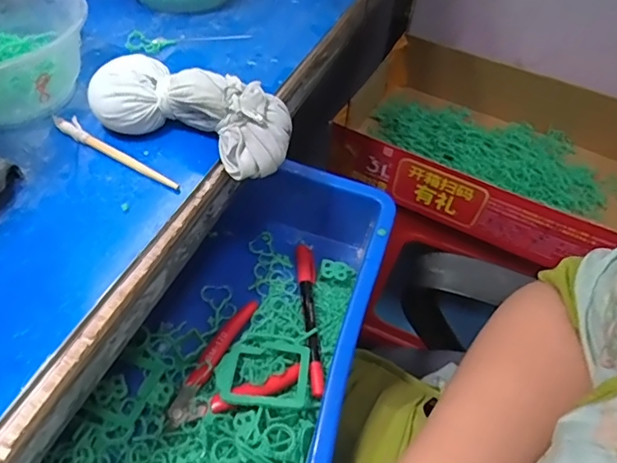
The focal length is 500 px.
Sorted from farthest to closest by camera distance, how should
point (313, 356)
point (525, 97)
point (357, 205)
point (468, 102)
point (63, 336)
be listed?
point (468, 102), point (525, 97), point (357, 205), point (313, 356), point (63, 336)

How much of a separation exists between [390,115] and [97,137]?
1.820ft

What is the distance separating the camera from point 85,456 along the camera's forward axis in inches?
12.96

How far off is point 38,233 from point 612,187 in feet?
2.482

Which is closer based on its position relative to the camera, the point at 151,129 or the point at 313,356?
the point at 151,129

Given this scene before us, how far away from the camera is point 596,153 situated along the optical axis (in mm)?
783

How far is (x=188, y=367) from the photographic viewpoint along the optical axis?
0.379m

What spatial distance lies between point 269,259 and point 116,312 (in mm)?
199

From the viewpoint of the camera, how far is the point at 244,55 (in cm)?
42.2

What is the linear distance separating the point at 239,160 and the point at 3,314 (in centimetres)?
16.2

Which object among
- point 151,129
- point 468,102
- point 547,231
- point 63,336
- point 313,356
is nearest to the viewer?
point 63,336

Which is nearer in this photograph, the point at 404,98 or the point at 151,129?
the point at 151,129

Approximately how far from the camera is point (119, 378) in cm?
35.9

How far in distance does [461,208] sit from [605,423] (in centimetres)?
45.7

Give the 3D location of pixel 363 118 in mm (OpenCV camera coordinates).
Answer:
(88, -184, 825)

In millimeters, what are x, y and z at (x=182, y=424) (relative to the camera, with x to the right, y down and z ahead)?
(-90, 138, 354)

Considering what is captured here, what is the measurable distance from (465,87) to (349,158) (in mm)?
258

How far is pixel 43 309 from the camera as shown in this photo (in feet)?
0.848

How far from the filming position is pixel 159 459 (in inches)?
13.31

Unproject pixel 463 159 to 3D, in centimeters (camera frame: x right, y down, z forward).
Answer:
(21.8, -10.1, 72.4)

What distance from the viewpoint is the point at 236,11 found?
0.463 meters

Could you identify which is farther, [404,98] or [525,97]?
[404,98]

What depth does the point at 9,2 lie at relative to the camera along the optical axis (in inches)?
14.71
